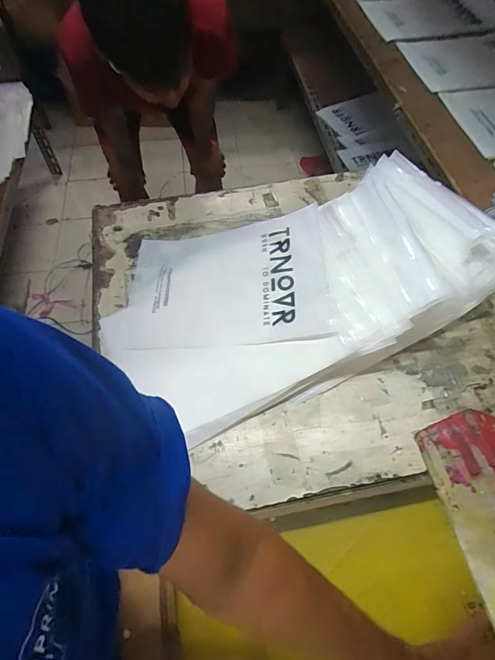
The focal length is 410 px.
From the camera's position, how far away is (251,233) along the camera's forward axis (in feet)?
2.51

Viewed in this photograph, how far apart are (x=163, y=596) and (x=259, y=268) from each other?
19.47 inches

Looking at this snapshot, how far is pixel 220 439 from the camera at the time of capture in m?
0.60

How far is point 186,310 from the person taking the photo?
0.70m

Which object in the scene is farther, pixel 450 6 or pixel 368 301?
pixel 450 6

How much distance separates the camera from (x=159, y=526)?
0.828 ft

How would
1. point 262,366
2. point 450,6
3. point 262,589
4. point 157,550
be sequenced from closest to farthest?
point 157,550 < point 262,589 < point 262,366 < point 450,6

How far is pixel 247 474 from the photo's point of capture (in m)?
0.57

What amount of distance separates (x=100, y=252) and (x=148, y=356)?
0.24 meters

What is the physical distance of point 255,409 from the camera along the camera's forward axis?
2.029 feet

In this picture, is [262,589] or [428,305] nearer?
[262,589]

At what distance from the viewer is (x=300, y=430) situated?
60.8cm

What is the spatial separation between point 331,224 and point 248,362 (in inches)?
10.47

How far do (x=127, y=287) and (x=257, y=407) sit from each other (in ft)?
1.07

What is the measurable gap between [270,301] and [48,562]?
53.0 cm

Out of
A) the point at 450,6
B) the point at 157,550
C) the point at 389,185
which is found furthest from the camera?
the point at 450,6

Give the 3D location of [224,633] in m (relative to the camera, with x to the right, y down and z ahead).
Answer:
(-0.029, 0.376, 0.512)

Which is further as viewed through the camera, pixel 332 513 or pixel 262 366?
pixel 262 366

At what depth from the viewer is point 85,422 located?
21.3 centimetres

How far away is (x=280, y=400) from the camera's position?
0.63 m

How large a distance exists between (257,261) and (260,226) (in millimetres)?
75

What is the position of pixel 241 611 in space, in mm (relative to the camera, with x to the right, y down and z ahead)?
(-4, 220, 323)

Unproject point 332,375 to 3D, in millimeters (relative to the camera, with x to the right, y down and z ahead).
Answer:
(133, 72, 651)
